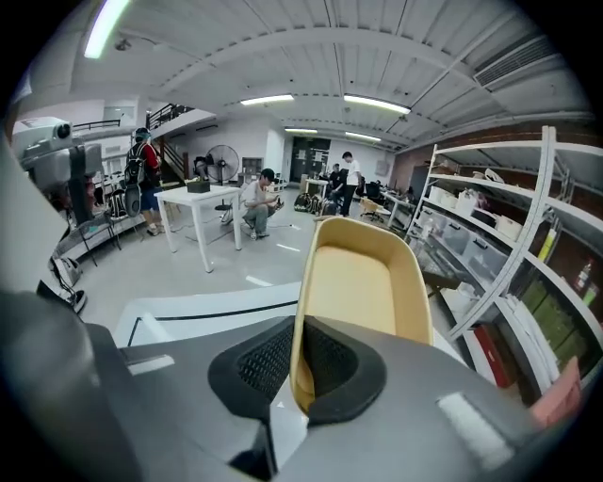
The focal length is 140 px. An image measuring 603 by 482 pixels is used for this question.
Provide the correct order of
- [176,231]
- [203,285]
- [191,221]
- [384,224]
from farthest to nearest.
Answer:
[384,224] → [191,221] → [176,231] → [203,285]

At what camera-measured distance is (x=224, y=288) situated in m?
1.223

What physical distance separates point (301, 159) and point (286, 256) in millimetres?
5280

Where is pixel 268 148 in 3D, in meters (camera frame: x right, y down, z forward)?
(-1.131, -3.534, 4.493)

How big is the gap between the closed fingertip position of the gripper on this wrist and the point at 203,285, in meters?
1.473

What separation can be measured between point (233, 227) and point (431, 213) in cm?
306.9

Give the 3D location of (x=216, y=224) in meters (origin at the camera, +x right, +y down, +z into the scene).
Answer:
(-1.496, -0.383, 2.309)

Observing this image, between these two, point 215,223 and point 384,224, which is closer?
point 215,223

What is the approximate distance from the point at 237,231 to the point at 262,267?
56.3 centimetres

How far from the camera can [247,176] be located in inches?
195.02

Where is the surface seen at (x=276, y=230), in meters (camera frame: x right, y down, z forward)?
(-0.409, -0.271, 2.414)

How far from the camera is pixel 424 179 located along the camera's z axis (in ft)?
7.966

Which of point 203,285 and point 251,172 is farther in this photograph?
point 251,172

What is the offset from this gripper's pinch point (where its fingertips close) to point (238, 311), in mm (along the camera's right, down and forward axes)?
(-101, 62, 120)

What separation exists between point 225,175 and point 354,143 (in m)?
5.132

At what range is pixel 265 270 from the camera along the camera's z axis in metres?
1.530

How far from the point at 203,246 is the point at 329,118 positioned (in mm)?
5298

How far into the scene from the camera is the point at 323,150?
520.0 cm

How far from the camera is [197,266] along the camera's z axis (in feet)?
4.561

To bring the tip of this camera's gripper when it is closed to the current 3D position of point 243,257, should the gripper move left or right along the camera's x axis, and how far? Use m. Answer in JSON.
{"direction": "left", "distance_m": 0.685}

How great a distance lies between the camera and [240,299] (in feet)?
0.811

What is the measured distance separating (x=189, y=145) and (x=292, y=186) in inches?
193.55

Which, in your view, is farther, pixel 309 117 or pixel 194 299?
pixel 309 117

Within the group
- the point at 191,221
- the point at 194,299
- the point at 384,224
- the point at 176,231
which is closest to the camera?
the point at 194,299

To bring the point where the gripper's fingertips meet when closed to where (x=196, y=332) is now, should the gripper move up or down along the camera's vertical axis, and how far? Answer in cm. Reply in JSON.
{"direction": "down", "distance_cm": 8.4}

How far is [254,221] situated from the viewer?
2164 mm

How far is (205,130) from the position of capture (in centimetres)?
409.6
